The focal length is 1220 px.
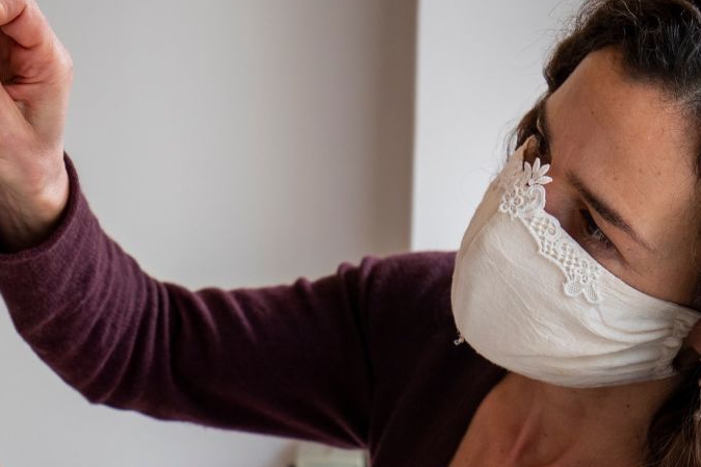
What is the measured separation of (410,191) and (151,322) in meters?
0.87

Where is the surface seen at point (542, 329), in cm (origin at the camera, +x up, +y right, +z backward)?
(-8, 16, -108)

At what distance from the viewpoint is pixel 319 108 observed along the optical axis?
7.22 feet

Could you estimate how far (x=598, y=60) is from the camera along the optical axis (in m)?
1.09

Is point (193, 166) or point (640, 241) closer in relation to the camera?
point (640, 241)

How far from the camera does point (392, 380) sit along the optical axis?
4.41ft

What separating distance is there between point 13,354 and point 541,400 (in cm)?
125

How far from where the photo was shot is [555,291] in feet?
3.49

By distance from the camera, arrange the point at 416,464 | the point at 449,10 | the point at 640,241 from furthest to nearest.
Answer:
the point at 449,10
the point at 416,464
the point at 640,241

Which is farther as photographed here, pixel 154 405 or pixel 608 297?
pixel 154 405

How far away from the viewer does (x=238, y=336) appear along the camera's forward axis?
1.36 m

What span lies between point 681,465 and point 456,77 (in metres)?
1.12

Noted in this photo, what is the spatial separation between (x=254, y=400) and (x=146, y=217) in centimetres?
91

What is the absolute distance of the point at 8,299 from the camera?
1222 mm

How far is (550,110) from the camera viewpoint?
44.3 inches

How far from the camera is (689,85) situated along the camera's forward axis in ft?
3.42

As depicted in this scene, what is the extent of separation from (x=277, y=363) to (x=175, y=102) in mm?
952

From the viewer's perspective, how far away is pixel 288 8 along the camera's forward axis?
2.20 meters

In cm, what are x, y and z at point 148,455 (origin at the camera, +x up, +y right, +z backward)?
(-41, -37, -219)

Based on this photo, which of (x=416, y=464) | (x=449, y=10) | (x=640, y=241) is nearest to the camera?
(x=640, y=241)

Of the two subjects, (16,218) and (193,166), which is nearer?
(16,218)

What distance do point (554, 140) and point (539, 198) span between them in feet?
0.18

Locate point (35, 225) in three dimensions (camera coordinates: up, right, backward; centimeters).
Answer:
(1, -32, -120)
